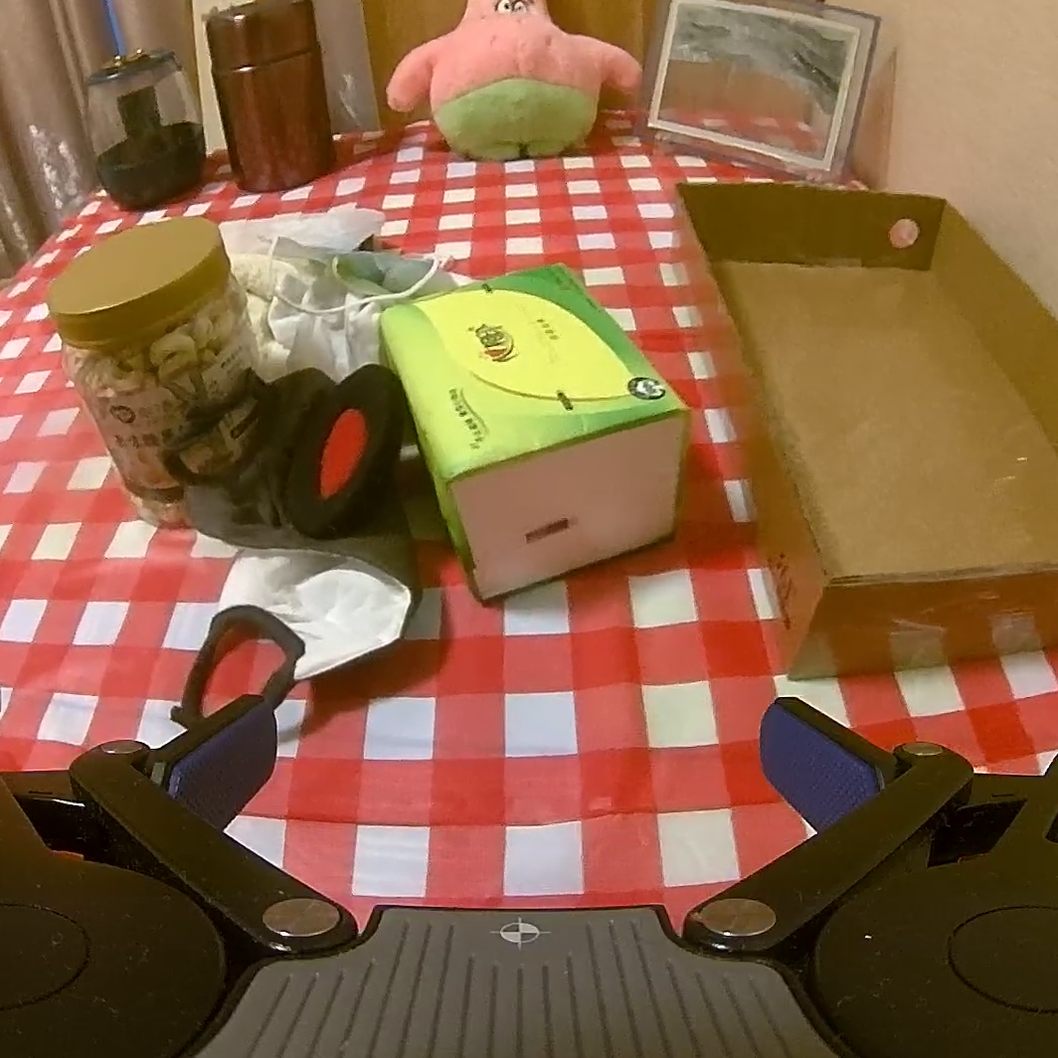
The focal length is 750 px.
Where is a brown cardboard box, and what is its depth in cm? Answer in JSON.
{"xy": [919, 395], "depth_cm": 38.7}
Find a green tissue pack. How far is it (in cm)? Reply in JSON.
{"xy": [531, 425], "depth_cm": 26.6}
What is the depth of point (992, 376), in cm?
39.4
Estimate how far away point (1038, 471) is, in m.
0.340
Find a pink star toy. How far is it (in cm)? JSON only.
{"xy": [511, 57], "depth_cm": 56.7}
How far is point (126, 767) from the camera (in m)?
0.080
